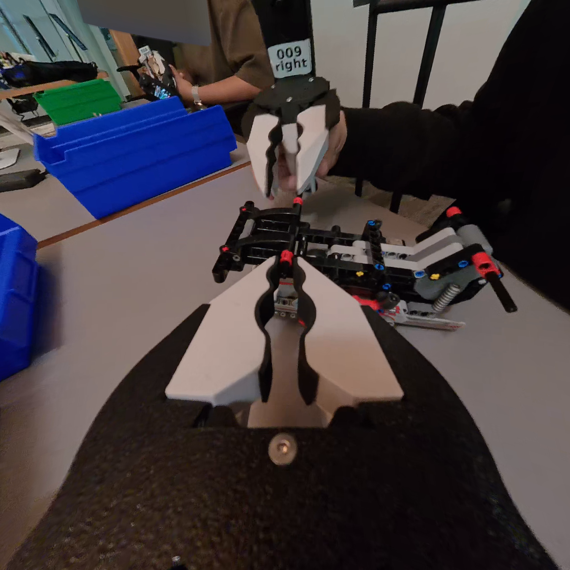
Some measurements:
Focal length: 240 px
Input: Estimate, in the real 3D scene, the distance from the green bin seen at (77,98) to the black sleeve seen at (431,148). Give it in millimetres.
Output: 1404 millimetres.
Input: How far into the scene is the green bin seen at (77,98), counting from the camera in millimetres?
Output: 998 millimetres.
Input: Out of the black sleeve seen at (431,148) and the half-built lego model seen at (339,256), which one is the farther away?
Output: The black sleeve.
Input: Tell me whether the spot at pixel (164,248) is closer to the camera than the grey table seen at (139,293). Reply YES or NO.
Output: NO.
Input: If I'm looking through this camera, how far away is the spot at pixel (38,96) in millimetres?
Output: 947 millimetres.
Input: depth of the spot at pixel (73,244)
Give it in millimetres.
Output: 361 millimetres.
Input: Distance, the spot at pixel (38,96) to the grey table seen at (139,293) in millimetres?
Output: 1298 millimetres.
